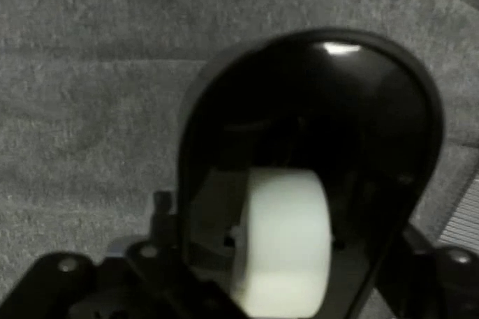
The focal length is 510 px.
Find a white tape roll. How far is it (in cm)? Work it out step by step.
Position in the image: (283, 260)
Edges: (277, 318), (291, 169)
Size in the image = √((291 − 277)² + (318 − 169)²) = 150 px
Physical size ≈ 4.3 cm
Distance = focal length × physical size / size in the image = 510 × 4.3 / 150 = 14.6 cm
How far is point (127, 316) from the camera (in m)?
0.117
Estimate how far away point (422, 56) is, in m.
0.286
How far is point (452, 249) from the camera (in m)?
0.125
